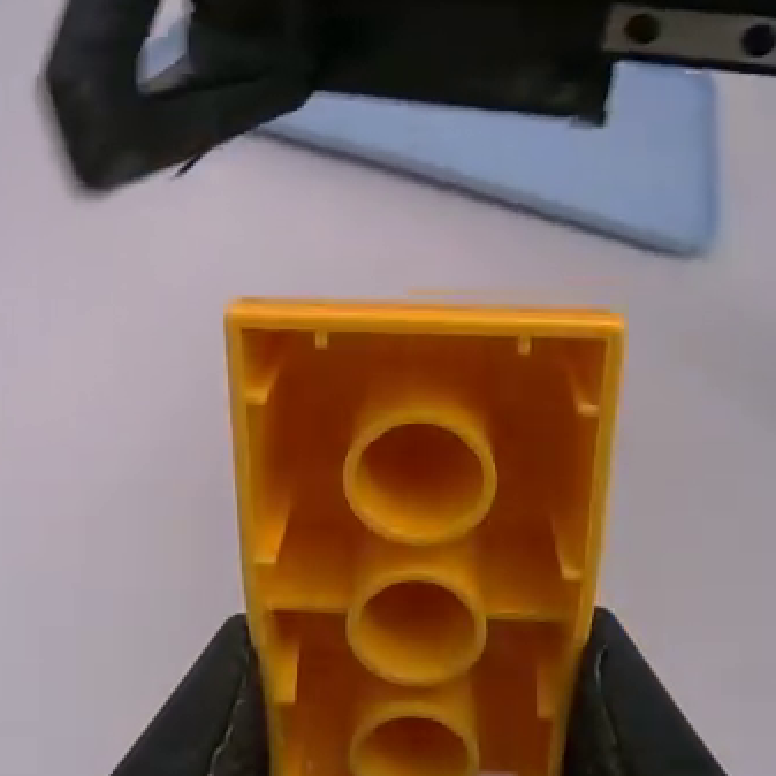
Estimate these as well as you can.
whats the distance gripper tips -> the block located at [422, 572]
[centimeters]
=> approx. 2.0 cm
